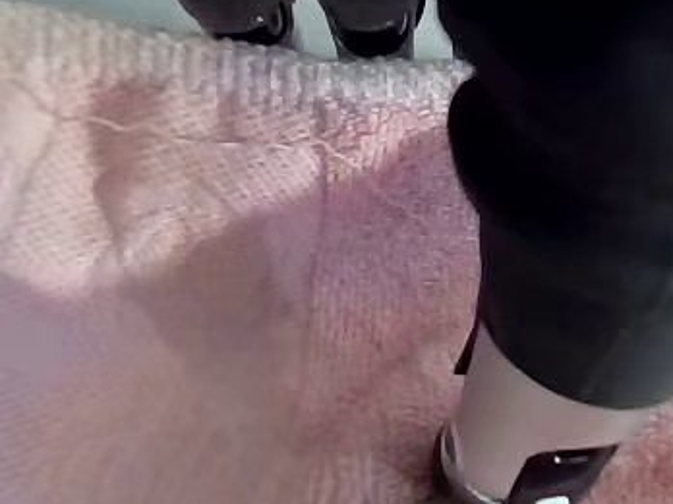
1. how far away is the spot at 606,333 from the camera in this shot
It's about 0.063 m away.
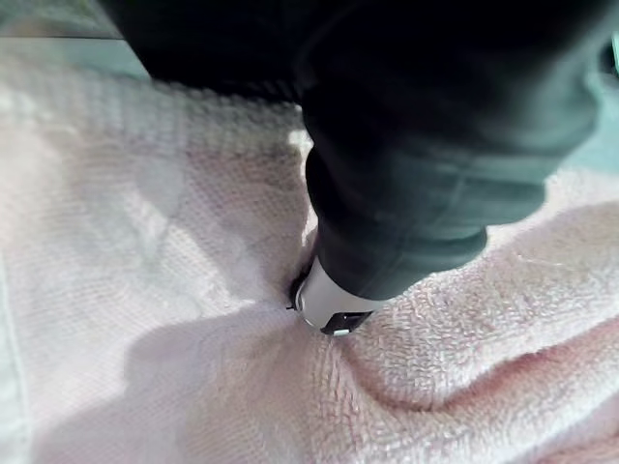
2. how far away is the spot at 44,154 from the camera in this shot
It's about 0.107 m away.
